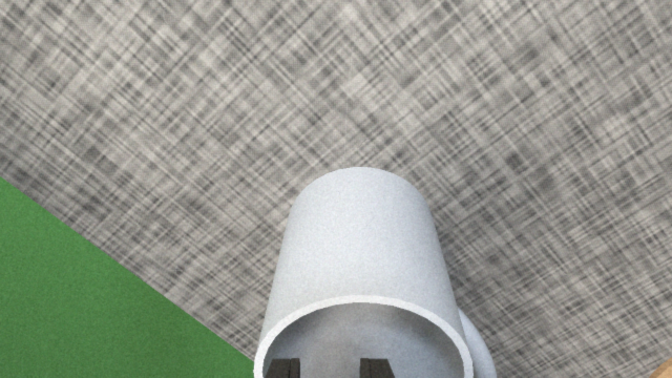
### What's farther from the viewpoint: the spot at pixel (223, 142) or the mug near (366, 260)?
the spot at pixel (223, 142)

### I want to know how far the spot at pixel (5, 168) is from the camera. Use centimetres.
24.0 centimetres

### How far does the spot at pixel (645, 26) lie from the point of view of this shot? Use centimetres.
19.8 centimetres

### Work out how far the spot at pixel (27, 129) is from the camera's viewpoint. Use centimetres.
22.9 centimetres

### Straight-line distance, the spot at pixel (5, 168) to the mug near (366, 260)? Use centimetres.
19.5 centimetres

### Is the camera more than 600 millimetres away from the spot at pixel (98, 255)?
yes

